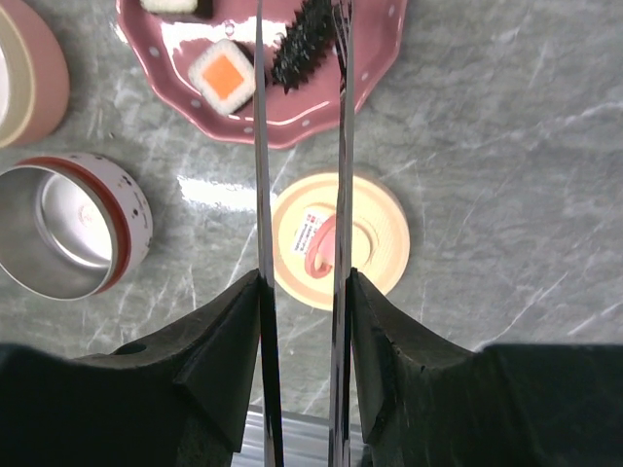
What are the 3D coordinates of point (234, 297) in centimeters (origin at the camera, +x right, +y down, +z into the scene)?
(-2.5, 1.9, 11.3)

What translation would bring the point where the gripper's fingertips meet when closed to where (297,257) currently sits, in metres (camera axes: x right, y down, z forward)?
(-0.012, 0.003, 0.163)

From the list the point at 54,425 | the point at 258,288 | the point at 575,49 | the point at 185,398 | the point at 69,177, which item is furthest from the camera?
the point at 69,177

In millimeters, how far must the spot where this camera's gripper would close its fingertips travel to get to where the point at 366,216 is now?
154

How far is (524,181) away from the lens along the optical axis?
0.926ft

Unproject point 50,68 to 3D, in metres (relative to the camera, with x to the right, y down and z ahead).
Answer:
(-0.195, -0.118, 0.275)

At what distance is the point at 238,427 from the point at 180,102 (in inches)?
9.36

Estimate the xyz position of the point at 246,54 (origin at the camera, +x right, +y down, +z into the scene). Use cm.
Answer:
(-4.8, -11.9, 25.6)

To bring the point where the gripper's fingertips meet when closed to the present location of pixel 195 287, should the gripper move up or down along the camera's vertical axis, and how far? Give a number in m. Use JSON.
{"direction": "down", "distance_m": 0.033}

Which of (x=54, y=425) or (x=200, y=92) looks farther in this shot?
(x=200, y=92)

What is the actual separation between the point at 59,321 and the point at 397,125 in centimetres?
38.0

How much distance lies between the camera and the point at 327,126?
0.873 feet

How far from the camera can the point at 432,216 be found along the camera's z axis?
0.30 m

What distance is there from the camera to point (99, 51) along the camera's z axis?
11.52 inches

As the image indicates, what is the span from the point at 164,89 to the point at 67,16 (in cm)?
10.0

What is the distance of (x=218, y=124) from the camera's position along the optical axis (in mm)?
282

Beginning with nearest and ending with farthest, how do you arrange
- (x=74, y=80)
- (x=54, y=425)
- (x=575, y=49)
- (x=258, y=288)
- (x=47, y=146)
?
1. (x=54, y=425)
2. (x=258, y=288)
3. (x=575, y=49)
4. (x=74, y=80)
5. (x=47, y=146)

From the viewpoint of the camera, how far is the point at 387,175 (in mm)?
295

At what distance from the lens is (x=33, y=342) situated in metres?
0.40

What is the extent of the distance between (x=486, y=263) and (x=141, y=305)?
31.5 centimetres

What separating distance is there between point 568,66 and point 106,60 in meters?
0.34

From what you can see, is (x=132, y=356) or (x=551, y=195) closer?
(x=132, y=356)

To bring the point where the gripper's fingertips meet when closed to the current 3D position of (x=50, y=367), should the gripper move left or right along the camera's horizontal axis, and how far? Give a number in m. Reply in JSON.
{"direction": "left", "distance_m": 0.022}

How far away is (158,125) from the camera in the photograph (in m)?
0.31

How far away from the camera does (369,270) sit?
12.19 inches

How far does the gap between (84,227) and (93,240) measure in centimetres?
1.4
